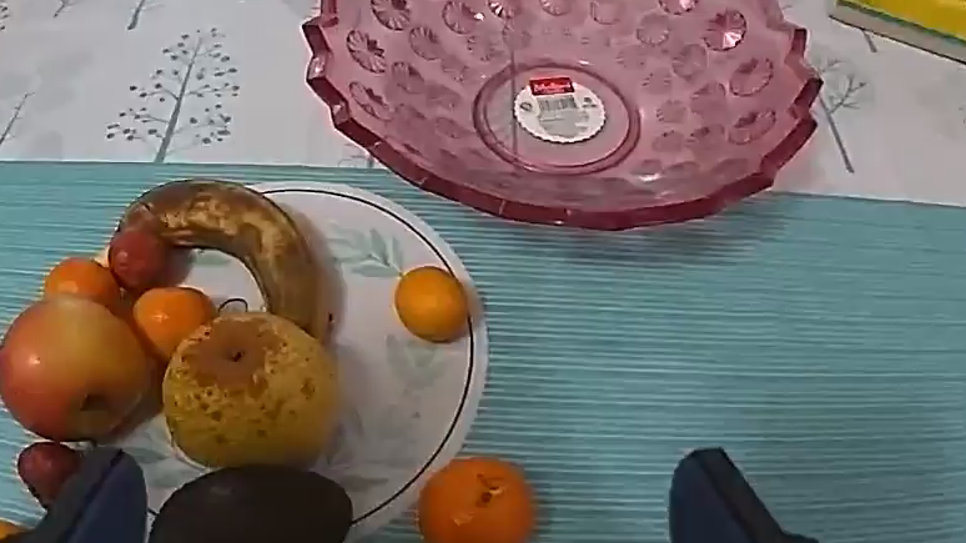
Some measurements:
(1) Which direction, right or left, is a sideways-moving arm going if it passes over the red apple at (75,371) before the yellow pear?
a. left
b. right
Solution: b
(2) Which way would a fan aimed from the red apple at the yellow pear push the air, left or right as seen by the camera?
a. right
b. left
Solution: a
